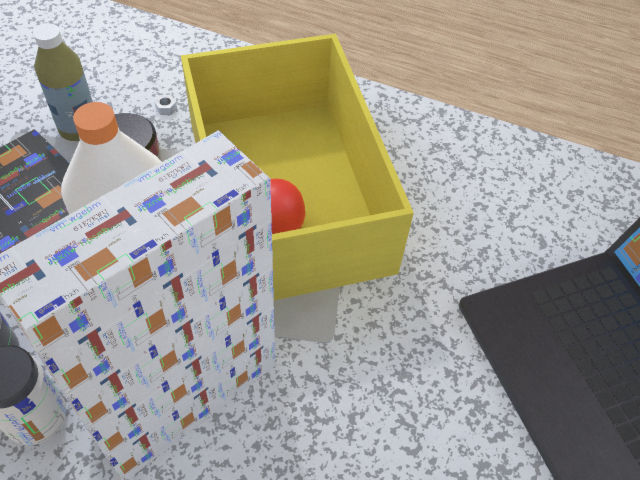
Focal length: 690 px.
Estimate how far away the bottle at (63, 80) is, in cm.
83.1
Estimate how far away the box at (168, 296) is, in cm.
49.7
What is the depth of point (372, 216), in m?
0.72
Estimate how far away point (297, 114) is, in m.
0.96
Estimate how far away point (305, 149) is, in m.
0.93
